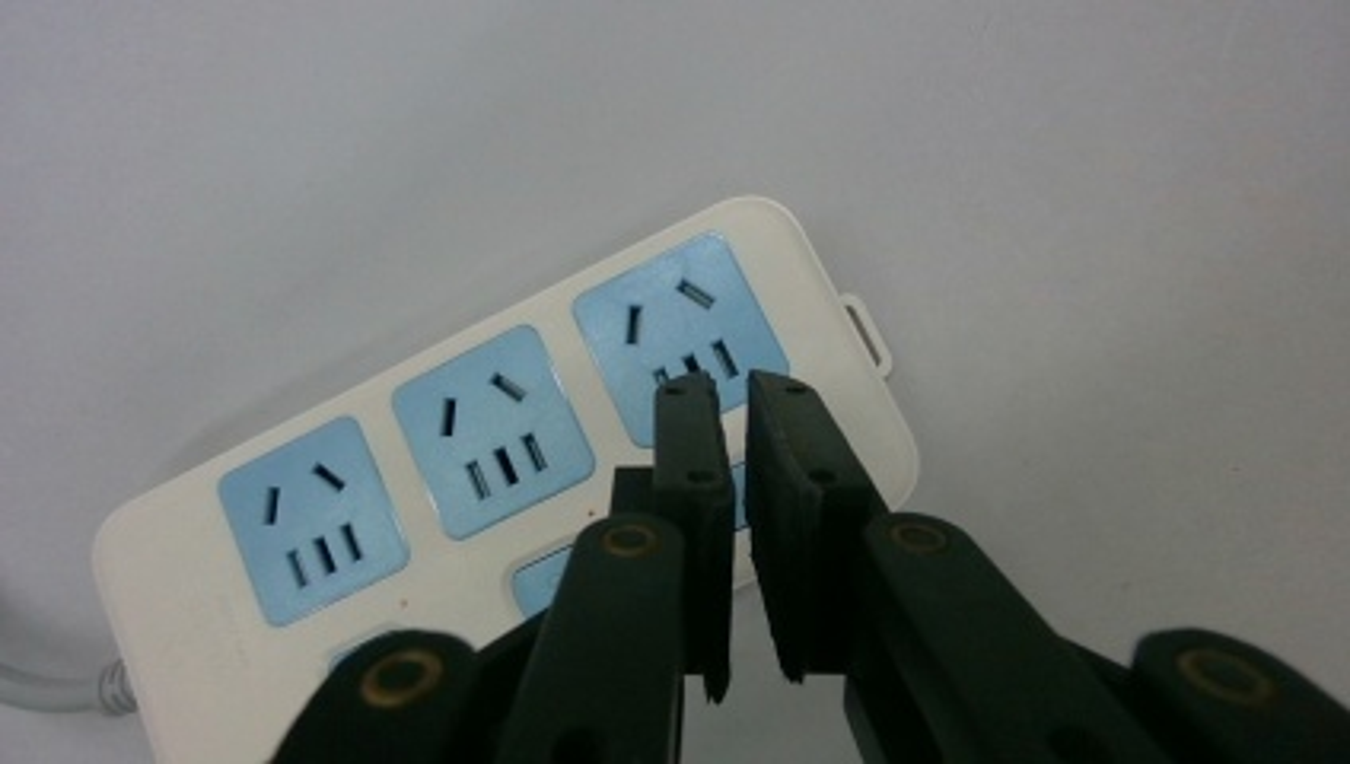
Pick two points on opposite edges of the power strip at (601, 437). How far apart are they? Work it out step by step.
Actual size ≈ 17.7 cm
Edges: (116, 631), (873, 329)
Size in the image = √((873 − 116)² + (631 − 329)²) = 815 px
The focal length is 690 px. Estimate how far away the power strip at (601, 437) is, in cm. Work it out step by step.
Distance from the camera = focal length × actual size ÷ size in the image = 690 × 17.7 ÷ 815 = 15.0 cm
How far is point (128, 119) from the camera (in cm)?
19.3
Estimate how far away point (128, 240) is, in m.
0.19
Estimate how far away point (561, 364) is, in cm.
14.0
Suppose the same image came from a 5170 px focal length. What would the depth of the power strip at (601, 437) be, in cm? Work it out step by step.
Distance from the camera = focal length × actual size ÷ size in the image = 5170 × 17.7 ÷ 815 = 112.3 cm
